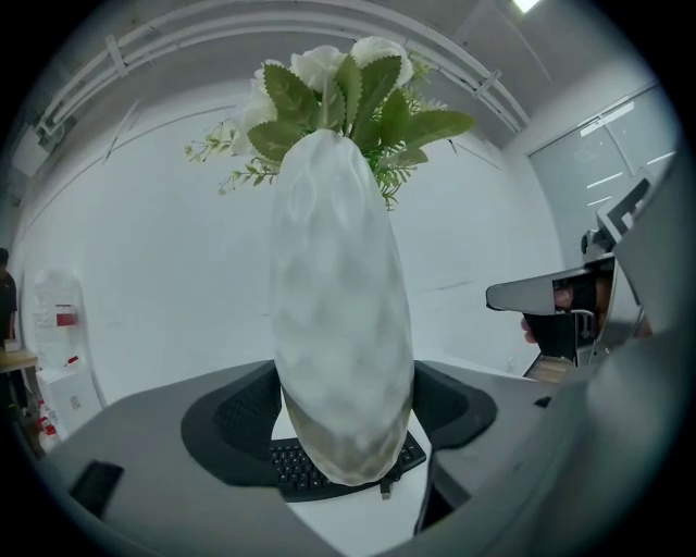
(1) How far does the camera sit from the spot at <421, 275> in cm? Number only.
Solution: 72.3
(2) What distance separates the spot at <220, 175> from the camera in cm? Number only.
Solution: 52.0
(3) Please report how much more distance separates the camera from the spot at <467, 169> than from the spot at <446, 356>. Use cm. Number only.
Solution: 30.8
